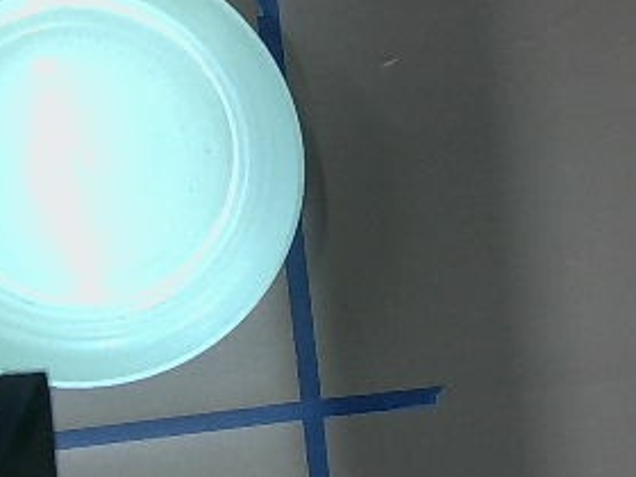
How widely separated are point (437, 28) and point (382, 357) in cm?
15.8

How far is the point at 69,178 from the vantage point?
18.31 inches

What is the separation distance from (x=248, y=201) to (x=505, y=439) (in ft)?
0.585

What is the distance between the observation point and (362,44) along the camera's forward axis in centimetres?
46.0

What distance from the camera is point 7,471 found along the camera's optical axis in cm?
12.5

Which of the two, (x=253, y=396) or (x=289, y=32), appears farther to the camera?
(x=253, y=396)

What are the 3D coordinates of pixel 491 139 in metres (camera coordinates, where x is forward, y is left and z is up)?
(0.479, -0.078, 0.045)

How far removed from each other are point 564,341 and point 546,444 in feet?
0.179

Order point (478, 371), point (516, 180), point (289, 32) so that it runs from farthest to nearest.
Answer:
point (478, 371)
point (516, 180)
point (289, 32)

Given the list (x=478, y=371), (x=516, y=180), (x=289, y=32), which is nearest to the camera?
(x=289, y=32)

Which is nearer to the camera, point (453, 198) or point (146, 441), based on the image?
point (453, 198)

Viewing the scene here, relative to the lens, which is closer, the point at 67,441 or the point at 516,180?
the point at 516,180

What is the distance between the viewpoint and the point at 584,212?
1.619 feet

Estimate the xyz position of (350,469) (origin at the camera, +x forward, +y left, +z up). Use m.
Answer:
(0.532, -0.016, -0.112)

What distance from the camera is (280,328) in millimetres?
504

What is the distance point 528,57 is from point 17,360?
264mm

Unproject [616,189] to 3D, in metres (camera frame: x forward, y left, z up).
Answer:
(0.491, -0.137, 0.023)

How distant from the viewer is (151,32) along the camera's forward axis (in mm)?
443

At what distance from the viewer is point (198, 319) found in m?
0.481

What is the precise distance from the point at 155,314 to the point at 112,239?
0.039 m

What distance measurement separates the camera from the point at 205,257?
0.478 meters

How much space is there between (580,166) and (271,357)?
0.168 m

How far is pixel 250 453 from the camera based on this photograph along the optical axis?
52.6 centimetres
